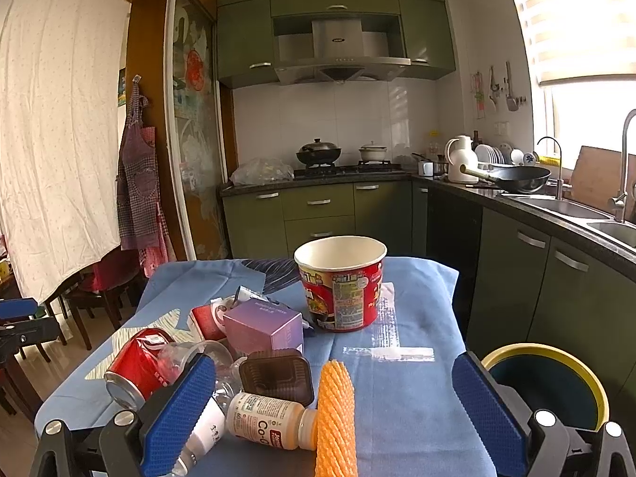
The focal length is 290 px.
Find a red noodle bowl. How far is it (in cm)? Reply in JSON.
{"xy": [342, 283], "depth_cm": 36.7}
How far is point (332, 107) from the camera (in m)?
2.030
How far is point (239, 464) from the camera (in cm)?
22.1
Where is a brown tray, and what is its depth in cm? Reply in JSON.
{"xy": [278, 377], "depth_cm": 27.0}
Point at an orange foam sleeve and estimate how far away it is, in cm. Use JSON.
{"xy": [337, 448], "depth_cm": 18.0}
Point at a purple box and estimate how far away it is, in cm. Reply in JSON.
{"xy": [264, 327], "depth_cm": 29.4}
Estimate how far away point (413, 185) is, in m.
1.782
